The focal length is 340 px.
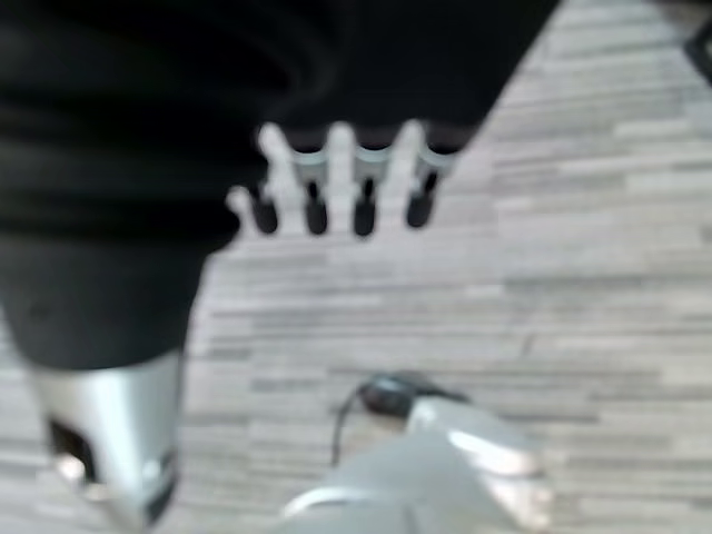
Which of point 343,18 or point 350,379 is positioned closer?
point 343,18

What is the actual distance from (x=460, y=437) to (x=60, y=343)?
1.254 ft

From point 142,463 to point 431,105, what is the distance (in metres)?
0.088

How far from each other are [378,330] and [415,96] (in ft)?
1.751

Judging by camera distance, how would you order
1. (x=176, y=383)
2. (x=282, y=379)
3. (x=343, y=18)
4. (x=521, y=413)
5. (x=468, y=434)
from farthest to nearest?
1. (x=282, y=379)
2. (x=521, y=413)
3. (x=468, y=434)
4. (x=176, y=383)
5. (x=343, y=18)

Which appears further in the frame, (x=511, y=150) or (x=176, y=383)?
(x=511, y=150)

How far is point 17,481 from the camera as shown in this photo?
74.3 centimetres

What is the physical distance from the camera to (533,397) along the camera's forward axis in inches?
19.69

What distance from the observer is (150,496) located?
78 millimetres

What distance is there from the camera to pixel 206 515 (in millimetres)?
613

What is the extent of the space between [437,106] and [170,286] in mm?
59

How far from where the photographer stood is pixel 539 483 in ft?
1.110

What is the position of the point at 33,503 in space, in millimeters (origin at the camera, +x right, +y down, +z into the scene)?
(-698, 509, 721)

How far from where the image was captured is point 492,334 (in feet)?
1.718

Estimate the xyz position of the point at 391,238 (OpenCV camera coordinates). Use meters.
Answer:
(0.069, -0.059, 0.600)

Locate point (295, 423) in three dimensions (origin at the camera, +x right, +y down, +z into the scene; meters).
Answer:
(-0.100, 0.266, 0.594)

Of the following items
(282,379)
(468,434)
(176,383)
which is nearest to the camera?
(176,383)

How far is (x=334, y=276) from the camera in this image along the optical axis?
0.616 metres

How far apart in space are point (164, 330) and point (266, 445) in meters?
0.629

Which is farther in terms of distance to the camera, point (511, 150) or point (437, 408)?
point (511, 150)

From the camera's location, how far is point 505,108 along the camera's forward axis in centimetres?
57.9

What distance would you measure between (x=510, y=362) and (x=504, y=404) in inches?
2.49

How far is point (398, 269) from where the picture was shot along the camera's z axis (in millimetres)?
587
